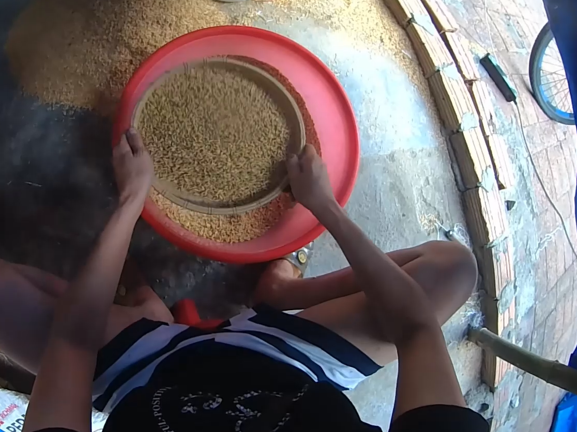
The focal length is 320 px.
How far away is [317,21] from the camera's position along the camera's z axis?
0.770 metres

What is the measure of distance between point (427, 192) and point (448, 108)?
253 mm

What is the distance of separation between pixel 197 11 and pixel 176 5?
0.215 ft

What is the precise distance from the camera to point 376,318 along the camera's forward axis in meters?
0.417

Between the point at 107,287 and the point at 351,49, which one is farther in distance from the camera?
the point at 351,49

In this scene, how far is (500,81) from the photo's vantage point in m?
0.935

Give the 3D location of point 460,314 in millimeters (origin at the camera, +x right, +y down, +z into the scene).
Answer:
(555, 305, 860)

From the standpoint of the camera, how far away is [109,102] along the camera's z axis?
0.600 m

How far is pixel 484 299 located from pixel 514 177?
0.460 metres

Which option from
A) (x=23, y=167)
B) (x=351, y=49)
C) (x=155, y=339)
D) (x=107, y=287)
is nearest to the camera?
(x=107, y=287)

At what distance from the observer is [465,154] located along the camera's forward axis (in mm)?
815

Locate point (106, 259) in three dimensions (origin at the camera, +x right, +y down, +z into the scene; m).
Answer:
(-0.225, 0.058, 0.350)

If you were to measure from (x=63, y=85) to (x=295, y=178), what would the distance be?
596mm

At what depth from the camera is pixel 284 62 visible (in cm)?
64.1

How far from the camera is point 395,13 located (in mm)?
829

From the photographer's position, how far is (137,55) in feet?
1.928

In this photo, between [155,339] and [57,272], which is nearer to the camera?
[155,339]

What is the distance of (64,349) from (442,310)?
0.484 m

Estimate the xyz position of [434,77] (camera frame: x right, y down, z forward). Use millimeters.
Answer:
(459, -394, 817)

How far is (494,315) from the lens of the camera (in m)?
0.835

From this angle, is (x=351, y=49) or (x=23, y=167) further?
(x=351, y=49)

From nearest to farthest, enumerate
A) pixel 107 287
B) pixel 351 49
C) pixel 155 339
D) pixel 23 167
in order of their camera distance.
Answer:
pixel 107 287
pixel 155 339
pixel 23 167
pixel 351 49

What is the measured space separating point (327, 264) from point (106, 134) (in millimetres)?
597
